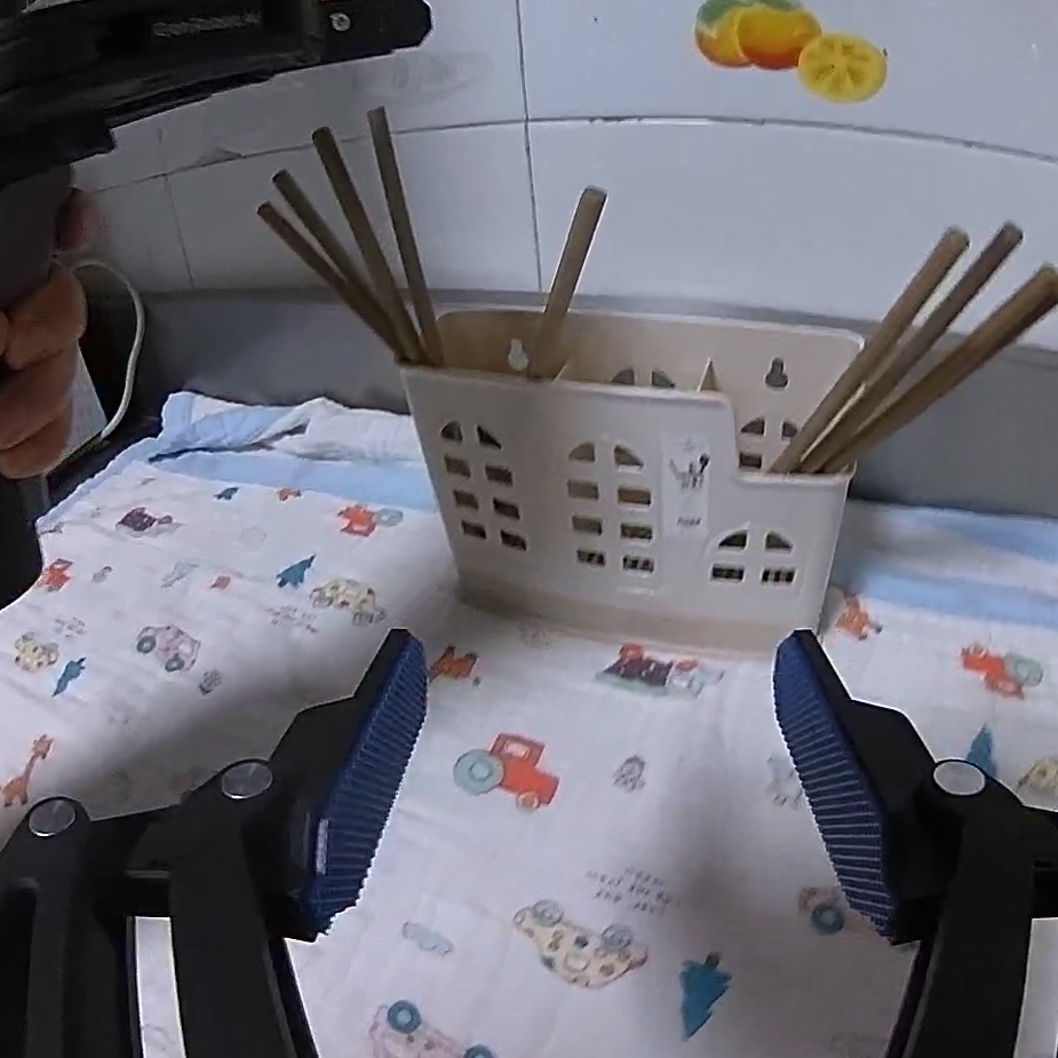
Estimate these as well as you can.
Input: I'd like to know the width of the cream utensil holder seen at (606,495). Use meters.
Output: 0.185
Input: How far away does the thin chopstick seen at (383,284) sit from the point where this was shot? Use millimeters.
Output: 268
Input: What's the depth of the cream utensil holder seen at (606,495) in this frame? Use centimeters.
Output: 29.0
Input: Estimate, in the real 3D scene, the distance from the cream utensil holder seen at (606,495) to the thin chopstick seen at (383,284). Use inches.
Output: 5.0
